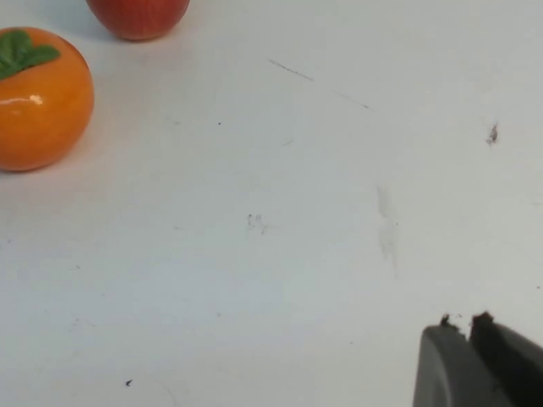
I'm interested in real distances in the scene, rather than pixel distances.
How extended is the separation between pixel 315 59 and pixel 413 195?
15.0 cm

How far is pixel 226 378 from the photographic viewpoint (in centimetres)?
24.9

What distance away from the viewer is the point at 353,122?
1.255 ft

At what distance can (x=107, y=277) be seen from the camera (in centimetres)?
28.8

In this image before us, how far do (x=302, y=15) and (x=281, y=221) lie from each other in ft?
0.761

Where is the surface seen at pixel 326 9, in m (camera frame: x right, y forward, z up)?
(0.042, 0.498, 0.151)

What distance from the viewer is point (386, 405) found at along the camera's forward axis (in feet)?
0.791

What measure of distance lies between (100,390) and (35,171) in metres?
0.155

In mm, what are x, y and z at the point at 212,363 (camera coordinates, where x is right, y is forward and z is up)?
(-24, 253, -66)

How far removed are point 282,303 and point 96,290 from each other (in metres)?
0.086

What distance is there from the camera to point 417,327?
10.59 inches

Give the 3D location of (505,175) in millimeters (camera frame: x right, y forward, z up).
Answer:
(123, 344, 15)

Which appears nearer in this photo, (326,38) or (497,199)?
(497,199)

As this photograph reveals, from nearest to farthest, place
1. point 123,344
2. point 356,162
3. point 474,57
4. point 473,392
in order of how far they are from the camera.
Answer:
point 473,392 → point 123,344 → point 356,162 → point 474,57

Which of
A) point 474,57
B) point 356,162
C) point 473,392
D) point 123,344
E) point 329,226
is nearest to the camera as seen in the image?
point 473,392

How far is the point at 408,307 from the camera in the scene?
0.277m

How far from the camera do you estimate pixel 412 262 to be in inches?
11.69

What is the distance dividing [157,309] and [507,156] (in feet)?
0.690

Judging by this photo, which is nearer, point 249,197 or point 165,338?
point 165,338

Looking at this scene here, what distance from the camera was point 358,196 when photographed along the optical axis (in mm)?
332

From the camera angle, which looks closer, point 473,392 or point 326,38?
point 473,392

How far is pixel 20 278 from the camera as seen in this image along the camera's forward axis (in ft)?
0.942

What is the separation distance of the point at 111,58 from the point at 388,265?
0.863 feet
